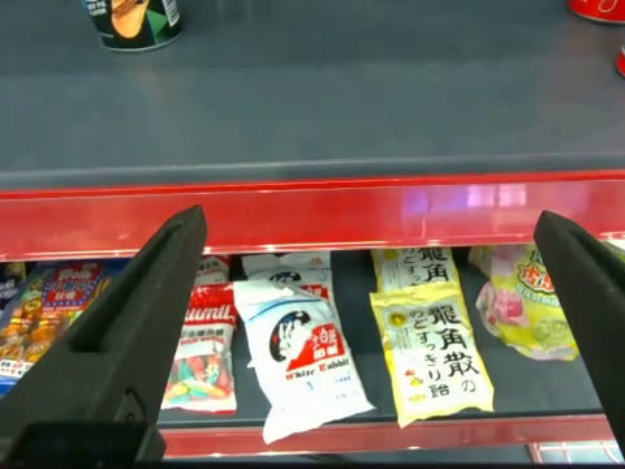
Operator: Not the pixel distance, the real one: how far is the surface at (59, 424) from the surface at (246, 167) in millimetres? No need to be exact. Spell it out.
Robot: one hundred seventy-one millimetres
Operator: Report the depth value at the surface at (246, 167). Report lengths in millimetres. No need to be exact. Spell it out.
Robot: two hundred twenty-four millimetres
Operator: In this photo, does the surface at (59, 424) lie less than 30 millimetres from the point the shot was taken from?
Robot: no
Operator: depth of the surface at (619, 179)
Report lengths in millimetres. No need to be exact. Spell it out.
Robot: two hundred ten millimetres
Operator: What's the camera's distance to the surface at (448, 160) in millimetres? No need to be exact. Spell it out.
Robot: two hundred fourteen millimetres
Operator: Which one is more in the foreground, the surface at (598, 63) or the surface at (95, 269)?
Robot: the surface at (598, 63)
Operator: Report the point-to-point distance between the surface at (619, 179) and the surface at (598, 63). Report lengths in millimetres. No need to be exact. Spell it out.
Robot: one hundred sixteen millimetres
